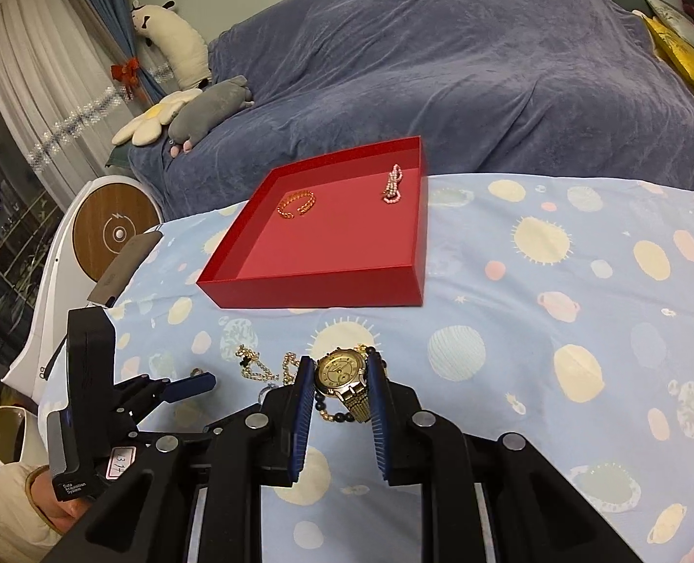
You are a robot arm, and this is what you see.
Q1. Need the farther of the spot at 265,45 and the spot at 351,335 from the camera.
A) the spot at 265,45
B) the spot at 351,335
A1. A) the spot at 265,45

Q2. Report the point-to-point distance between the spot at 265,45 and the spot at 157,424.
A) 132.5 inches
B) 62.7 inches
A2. B) 62.7 inches

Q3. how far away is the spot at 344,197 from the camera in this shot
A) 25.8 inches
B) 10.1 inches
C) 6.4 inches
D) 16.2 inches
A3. D) 16.2 inches

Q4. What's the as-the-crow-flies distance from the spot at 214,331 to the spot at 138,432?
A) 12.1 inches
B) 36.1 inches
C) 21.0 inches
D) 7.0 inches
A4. D) 7.0 inches

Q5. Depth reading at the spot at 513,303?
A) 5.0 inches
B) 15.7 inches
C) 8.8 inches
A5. C) 8.8 inches

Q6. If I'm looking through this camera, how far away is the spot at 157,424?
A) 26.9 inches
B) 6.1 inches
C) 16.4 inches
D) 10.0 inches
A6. D) 10.0 inches

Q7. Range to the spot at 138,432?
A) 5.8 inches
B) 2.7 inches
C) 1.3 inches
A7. A) 5.8 inches

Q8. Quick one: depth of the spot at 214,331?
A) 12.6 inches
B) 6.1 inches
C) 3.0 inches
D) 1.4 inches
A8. A) 12.6 inches

